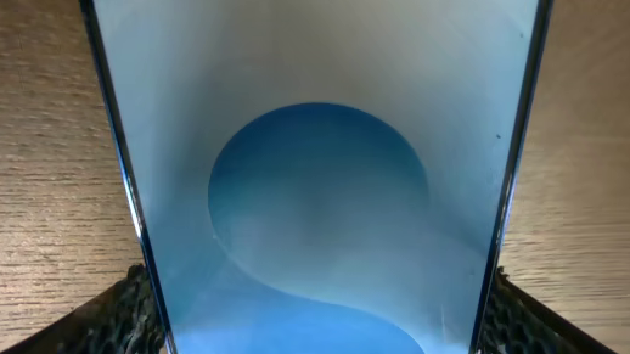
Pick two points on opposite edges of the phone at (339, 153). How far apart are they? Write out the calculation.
True size ≈ 7.7 cm
Edge pixels: (118, 153), (518, 153)
Size in the image = 518 - 118 = 400 px
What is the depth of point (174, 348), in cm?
9.6
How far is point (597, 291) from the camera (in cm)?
15.1
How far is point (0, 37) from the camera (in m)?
0.094
